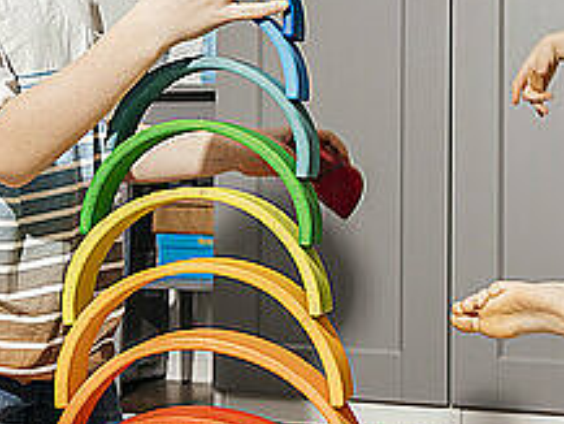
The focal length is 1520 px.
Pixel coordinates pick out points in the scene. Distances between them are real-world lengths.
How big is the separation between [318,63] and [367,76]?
10cm

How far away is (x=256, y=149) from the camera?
126cm

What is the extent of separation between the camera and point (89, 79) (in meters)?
1.16

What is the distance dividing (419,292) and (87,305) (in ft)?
4.58

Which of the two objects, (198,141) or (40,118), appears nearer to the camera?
(40,118)

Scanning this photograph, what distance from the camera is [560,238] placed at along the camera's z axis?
2550 millimetres

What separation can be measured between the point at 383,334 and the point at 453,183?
29 centimetres

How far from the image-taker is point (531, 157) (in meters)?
2.57

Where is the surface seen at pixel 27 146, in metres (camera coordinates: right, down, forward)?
(-0.20, -0.05, 1.19)

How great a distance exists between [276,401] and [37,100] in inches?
64.0

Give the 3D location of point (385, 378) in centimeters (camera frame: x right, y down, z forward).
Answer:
(18, 28, 265)

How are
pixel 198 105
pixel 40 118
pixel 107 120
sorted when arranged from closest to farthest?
pixel 40 118
pixel 107 120
pixel 198 105

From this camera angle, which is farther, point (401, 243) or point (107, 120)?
point (401, 243)

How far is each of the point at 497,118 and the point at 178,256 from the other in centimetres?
75

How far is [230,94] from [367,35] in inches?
10.8

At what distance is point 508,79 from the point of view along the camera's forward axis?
8.46 ft

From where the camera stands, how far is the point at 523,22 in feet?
8.42

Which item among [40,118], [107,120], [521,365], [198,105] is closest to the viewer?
[40,118]

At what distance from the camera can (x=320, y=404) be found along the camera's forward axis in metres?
1.22

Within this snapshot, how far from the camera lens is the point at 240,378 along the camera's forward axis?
2.77 metres

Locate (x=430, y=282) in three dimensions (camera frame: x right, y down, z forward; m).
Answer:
(0.25, 0.12, 2.63)

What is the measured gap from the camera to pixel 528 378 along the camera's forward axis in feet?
8.43

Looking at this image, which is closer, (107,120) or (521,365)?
(107,120)
